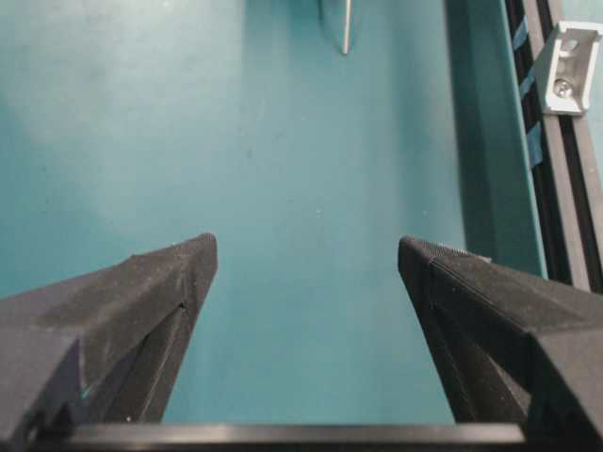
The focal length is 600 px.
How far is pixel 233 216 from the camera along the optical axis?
0.894ft

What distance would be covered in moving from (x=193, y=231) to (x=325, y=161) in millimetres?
71

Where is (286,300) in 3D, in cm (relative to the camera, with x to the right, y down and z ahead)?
(-0.2, 3.4, 25.6)

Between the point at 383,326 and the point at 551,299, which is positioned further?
the point at 383,326

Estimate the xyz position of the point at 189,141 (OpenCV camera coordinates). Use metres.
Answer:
(-0.049, -0.038, 0.289)

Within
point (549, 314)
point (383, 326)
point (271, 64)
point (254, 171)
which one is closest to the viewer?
point (549, 314)

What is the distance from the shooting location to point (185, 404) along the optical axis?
23.7cm

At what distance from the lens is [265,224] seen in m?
0.272

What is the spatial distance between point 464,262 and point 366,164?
15.9 cm

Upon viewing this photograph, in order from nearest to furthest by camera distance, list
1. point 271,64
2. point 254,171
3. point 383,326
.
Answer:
point 383,326, point 254,171, point 271,64

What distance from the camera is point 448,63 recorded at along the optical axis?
12.43 inches

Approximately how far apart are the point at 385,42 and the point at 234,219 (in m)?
0.131

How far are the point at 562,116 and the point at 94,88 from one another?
22.2 centimetres

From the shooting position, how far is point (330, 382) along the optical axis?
24.3 cm

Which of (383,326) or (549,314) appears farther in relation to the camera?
(383,326)

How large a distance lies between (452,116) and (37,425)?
0.259 meters

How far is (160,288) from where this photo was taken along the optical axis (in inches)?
4.77

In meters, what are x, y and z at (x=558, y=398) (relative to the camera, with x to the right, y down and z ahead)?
(0.039, 0.026, 0.088)

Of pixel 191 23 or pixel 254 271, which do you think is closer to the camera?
pixel 254 271

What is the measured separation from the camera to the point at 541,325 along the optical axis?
94mm

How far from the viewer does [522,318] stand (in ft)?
0.317

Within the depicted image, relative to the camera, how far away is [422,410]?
0.784 feet
